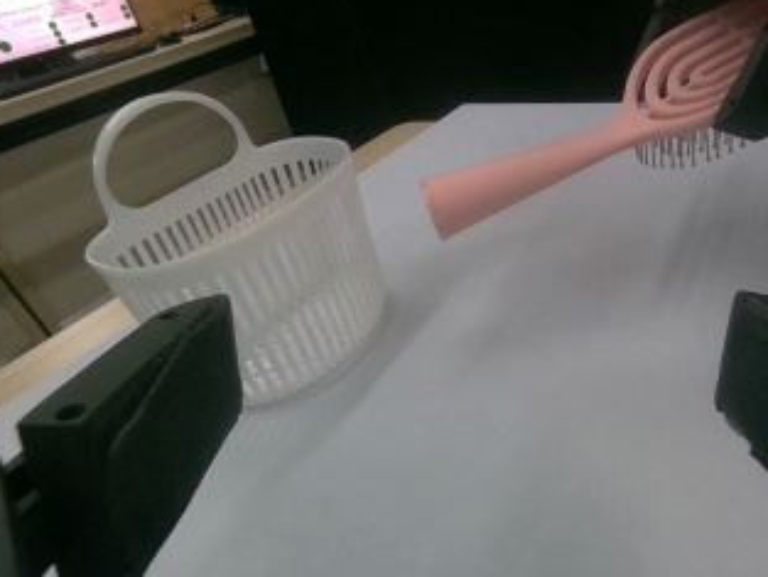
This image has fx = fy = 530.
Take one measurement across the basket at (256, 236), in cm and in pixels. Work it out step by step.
Actual size ≈ 14.5 cm
Edges: (105, 210), (385, 303)
Apparent size = sqrt((385 - 105)^2 + (303 - 210)^2) = 295 px
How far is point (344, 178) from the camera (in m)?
0.261
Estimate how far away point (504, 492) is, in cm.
20.2
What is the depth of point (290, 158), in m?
0.318
